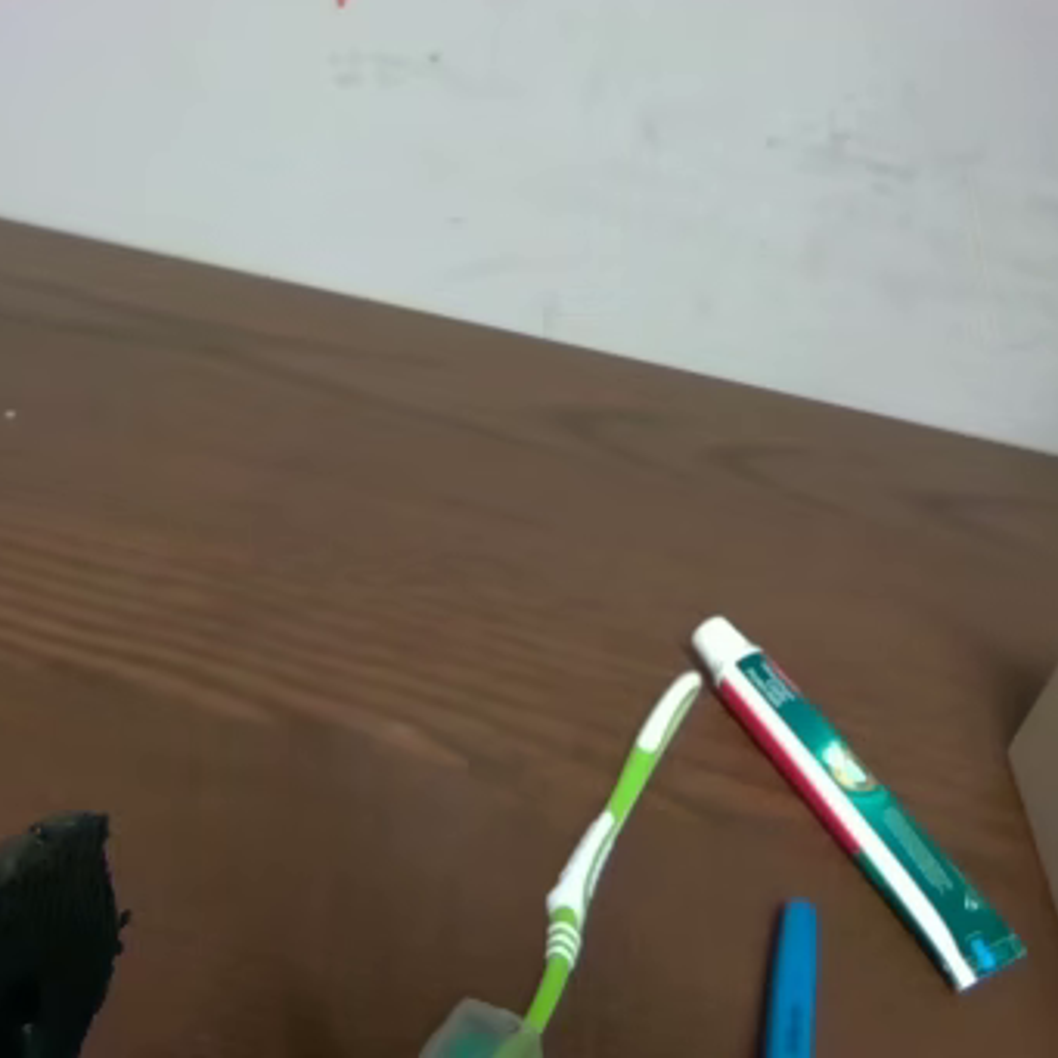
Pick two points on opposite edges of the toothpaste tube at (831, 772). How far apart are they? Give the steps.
Actual size ≈ 14.2 cm
Edge pixels: (710, 622), (991, 970)
Apparent size = √((991 - 710)² + (970 - 622)²) = 447 px
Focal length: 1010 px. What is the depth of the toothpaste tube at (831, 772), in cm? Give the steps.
Distance = focal length · actual size / apparent size = 1010 · 14.2 / 447 = 32.1 cm
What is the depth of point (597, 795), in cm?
32.1
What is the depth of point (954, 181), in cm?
55.1
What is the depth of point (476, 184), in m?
0.583
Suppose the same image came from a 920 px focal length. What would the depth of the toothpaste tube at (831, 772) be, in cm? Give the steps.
Distance = focal length · actual size / apparent size = 920 · 14.2 / 447 = 29.2 cm
